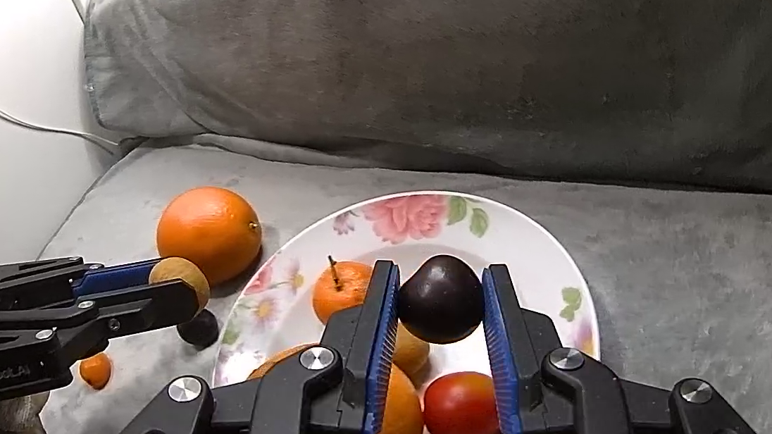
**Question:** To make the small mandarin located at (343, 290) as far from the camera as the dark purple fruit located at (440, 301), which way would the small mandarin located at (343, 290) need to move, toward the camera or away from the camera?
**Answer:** Toward the camera

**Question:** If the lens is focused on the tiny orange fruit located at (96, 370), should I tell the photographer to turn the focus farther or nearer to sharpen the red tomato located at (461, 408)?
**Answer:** Nearer

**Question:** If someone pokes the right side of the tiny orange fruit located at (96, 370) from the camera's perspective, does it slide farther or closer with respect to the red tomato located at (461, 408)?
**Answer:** Farther

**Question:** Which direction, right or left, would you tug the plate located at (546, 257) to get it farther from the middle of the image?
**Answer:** Right

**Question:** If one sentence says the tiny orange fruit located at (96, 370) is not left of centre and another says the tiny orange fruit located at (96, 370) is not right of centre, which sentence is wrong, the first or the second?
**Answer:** The first

